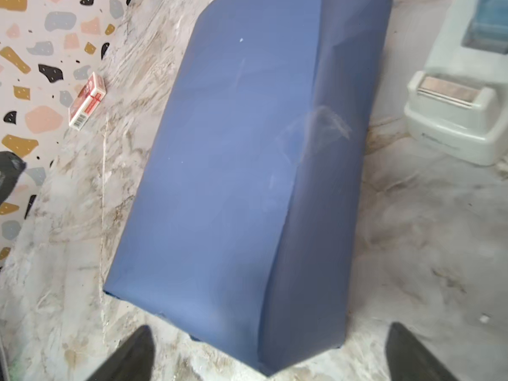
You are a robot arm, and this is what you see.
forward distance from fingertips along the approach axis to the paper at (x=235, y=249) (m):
0.04
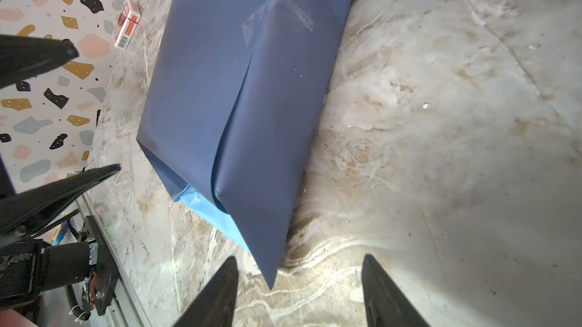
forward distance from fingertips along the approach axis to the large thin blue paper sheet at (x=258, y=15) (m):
0.08
